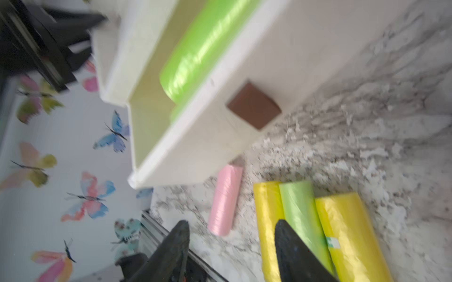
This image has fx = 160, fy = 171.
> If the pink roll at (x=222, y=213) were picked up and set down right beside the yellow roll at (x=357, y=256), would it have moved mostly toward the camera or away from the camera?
toward the camera
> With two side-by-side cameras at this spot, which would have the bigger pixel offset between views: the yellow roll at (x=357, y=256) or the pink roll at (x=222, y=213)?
the yellow roll
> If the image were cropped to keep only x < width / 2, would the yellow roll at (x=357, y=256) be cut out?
yes
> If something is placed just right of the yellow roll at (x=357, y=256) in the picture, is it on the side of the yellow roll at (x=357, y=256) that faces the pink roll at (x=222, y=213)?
no
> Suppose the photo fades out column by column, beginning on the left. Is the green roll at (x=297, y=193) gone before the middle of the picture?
no
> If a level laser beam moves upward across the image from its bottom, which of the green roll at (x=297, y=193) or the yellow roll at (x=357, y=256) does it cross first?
the yellow roll
